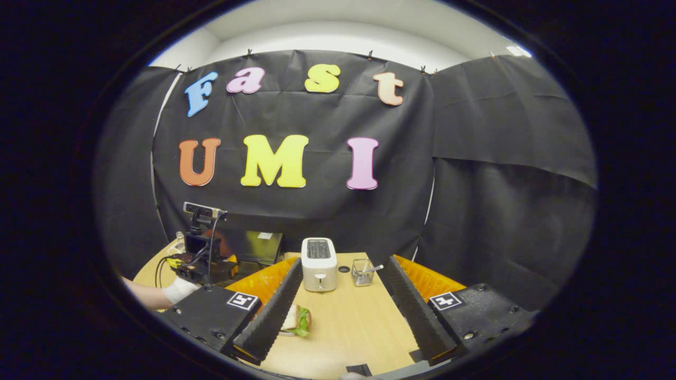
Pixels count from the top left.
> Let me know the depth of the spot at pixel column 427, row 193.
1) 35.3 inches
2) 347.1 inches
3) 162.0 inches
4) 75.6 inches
1) 35.3 inches
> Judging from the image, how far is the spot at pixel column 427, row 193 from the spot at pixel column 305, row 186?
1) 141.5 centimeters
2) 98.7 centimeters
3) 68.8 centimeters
3) 68.8 centimeters
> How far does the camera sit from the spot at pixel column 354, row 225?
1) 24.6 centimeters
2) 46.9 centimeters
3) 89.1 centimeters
3) 89.1 centimeters
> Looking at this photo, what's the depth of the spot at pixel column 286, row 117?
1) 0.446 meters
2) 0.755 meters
2) 0.755 meters
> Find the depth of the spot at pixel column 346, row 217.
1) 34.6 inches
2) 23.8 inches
1) 34.6 inches
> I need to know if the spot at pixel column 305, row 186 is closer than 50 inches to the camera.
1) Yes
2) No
1) Yes
